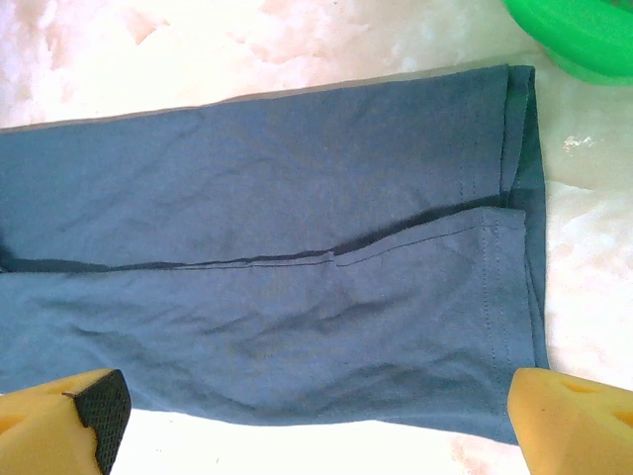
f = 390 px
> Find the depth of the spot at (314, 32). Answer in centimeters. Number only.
24.0
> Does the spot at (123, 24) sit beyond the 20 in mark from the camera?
nope
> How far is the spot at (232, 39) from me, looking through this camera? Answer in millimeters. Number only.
259
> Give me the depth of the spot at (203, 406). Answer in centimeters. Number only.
25.8
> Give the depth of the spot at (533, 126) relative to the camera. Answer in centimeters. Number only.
19.4
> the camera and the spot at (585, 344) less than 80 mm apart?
nope
